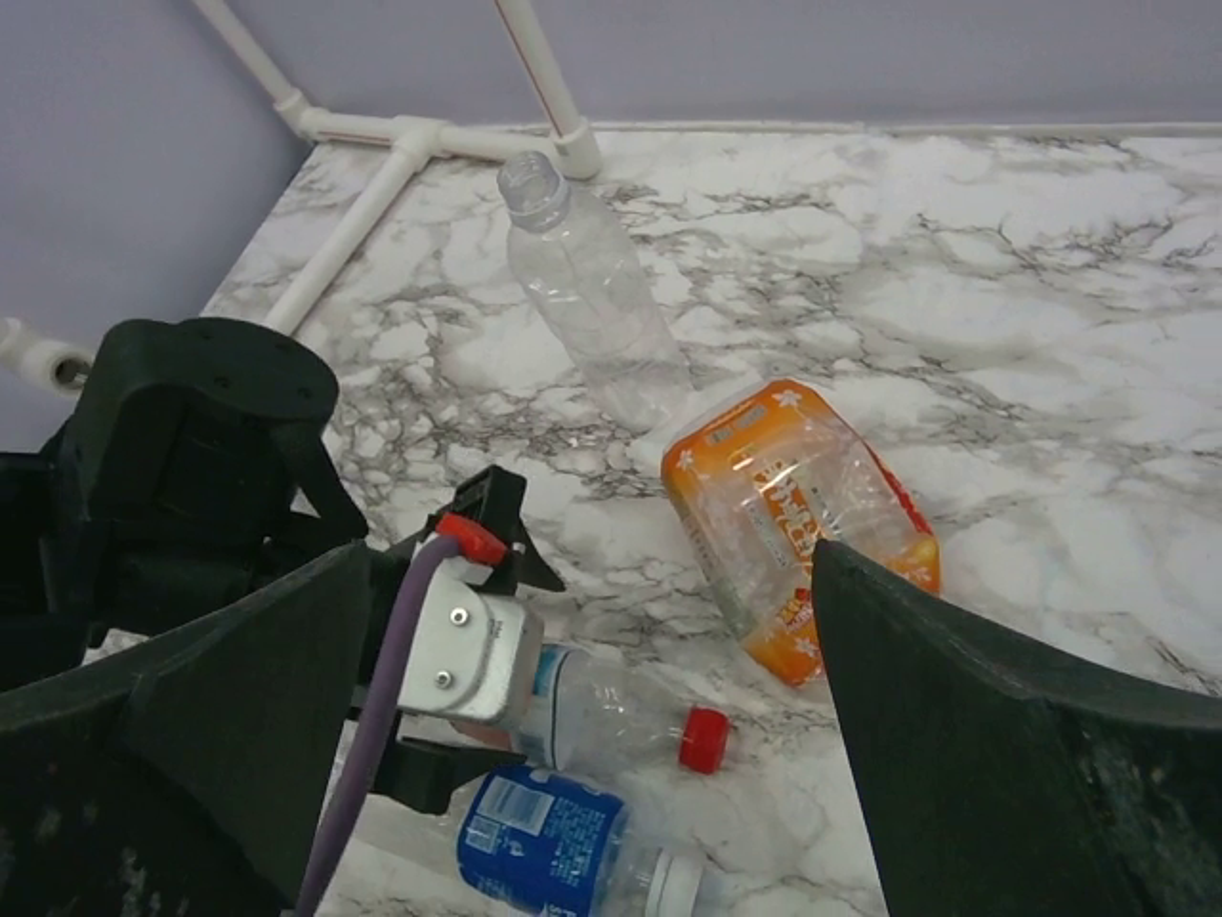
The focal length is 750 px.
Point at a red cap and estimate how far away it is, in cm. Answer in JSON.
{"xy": [707, 734], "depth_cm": 37.8}
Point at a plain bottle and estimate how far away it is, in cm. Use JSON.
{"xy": [575, 262], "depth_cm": 37.5}
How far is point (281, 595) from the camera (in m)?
0.12
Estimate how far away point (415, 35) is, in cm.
66.8
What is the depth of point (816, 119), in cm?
60.1
